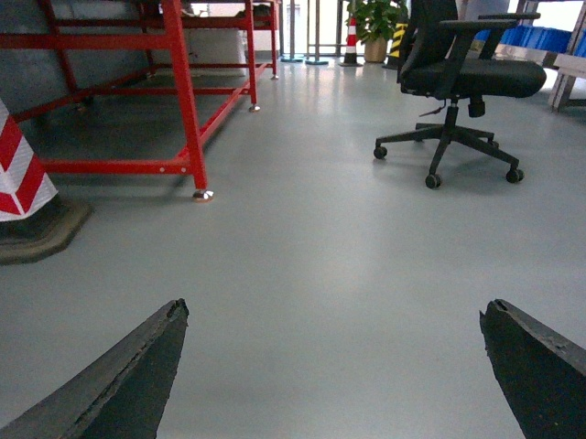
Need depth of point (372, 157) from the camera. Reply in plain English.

From the viewpoint of this photo, point (372, 157) is 185 centimeters away.

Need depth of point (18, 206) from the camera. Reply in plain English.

From the viewpoint of this photo, point (18, 206) is 109 centimeters away.

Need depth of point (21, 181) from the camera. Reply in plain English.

From the viewpoint of this photo, point (21, 181) is 110 centimeters away.

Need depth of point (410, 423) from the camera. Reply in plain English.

From the viewpoint of this photo, point (410, 423) is 67 centimeters away.

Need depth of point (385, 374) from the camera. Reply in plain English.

From the viewpoint of this photo, point (385, 374) is 76 centimeters away.

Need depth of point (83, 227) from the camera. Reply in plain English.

From the viewpoint of this photo, point (83, 227) is 126 centimeters away.

